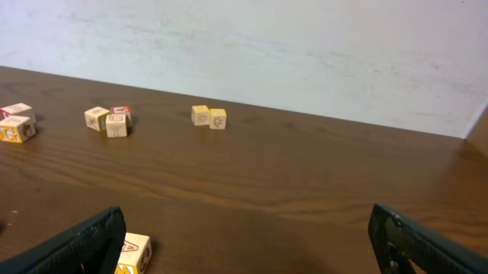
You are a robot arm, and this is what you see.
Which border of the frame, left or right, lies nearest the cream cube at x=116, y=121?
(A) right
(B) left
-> B
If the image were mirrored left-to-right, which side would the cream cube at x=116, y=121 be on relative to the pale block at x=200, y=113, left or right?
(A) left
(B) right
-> B
